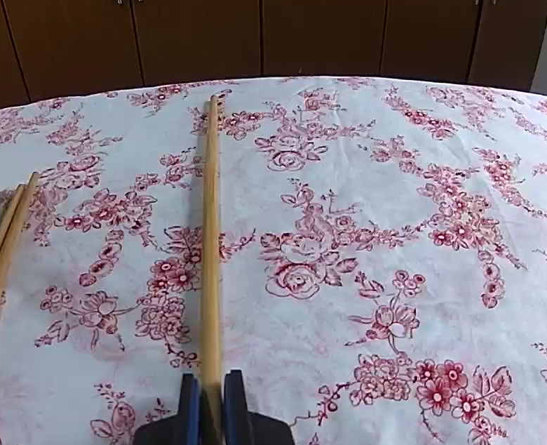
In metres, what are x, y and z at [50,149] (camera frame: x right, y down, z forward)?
(-0.127, -0.046, 0.223)

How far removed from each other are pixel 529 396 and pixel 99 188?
8.07 inches

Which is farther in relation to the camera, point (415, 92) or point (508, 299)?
point (415, 92)

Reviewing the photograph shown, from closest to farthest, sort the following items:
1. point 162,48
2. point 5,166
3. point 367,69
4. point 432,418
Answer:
point 432,418 < point 5,166 < point 162,48 < point 367,69

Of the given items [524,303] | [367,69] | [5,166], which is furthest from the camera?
[367,69]

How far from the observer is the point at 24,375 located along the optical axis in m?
0.121

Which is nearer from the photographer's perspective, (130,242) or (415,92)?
(130,242)

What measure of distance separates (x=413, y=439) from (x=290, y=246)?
0.088 meters

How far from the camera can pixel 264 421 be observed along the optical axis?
90 millimetres

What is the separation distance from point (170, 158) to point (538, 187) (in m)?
0.211

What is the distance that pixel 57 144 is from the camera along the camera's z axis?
0.226 metres

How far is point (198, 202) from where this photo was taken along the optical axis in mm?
190

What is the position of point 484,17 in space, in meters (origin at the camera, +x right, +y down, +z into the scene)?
(0.775, -0.756, 1.298)

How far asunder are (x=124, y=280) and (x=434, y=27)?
4.891 feet

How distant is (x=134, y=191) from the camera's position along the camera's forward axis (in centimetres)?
19.5

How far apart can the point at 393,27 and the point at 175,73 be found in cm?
72.6

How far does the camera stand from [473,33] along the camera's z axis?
134.3 centimetres

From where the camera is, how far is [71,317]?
14.1 centimetres

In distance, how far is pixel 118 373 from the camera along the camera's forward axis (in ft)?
0.412

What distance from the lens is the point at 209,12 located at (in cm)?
115.8

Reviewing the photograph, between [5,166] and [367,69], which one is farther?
[367,69]

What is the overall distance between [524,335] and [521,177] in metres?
0.121

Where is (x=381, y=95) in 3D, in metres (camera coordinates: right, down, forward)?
(0.076, -0.089, 0.287)
